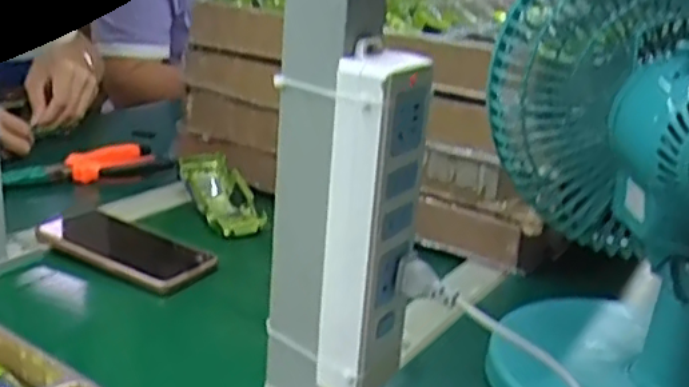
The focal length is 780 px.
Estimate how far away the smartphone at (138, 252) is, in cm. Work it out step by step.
Edges: (45, 221), (198, 278)
True span across the line of sight ≈ 14.8 cm
Span in the image = √((198 - 45)² + (278 - 221)²) = 163 px
Depth = focal length × true span / span in the image = 780 × 14.8 / 163 = 70.8 cm
